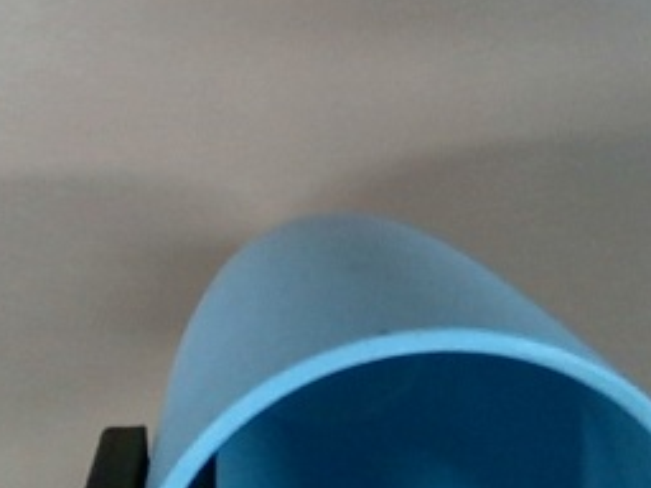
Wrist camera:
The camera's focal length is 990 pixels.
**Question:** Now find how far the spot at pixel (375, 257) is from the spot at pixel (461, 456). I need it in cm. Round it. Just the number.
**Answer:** 5

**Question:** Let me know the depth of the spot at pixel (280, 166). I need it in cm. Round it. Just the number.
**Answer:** 27

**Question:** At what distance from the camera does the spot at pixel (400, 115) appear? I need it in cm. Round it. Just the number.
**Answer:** 27

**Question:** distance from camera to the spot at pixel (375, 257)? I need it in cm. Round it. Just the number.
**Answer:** 19

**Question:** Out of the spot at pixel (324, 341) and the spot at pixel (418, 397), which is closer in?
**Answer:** spot at pixel (324, 341)

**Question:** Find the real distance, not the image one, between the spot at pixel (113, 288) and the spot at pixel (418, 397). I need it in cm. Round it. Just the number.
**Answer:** 9

